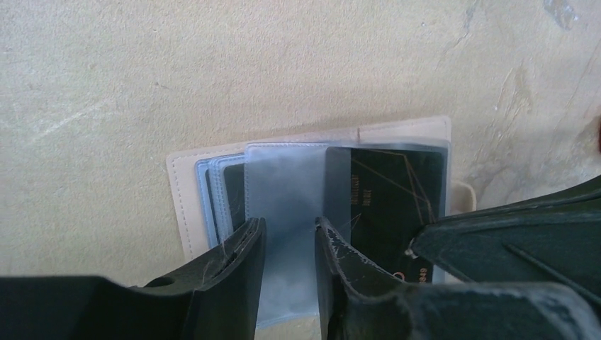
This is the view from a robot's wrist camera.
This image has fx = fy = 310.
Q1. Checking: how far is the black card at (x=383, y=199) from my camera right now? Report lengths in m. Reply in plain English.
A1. The z-distance from the camera to the black card at (x=383, y=199) is 0.150 meters.

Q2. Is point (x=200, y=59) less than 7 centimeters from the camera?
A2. no

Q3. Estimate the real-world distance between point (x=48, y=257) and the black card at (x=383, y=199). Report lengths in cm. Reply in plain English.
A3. The black card at (x=383, y=199) lies at a distance from point (x=48, y=257) of about 15.7 centimeters.

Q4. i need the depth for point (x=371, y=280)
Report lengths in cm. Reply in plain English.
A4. The camera sees point (x=371, y=280) at a depth of 7.4 centimeters.

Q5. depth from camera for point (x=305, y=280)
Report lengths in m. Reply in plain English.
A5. The z-distance from the camera to point (x=305, y=280) is 0.170 meters.

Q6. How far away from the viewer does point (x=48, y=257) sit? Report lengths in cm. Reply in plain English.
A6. Along the camera's viewing axis, point (x=48, y=257) is 13.6 centimeters out.

